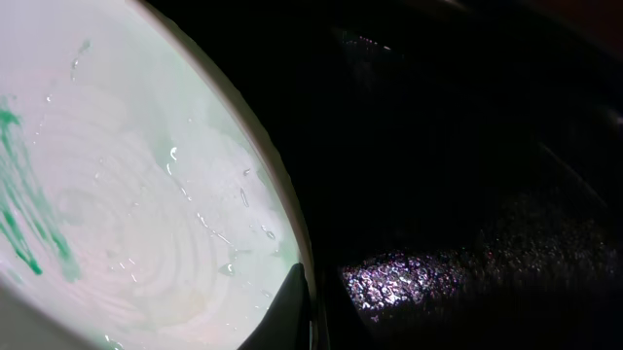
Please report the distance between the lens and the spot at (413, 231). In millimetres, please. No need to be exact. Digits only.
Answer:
94
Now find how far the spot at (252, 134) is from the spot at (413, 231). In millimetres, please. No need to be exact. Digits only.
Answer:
55
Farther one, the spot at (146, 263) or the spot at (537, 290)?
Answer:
spot at (146, 263)
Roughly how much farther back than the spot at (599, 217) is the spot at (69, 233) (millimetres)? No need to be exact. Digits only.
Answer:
48
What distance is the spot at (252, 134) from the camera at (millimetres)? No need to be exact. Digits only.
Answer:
87
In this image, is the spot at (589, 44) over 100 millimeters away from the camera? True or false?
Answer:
False.
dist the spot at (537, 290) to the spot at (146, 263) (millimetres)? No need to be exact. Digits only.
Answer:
129
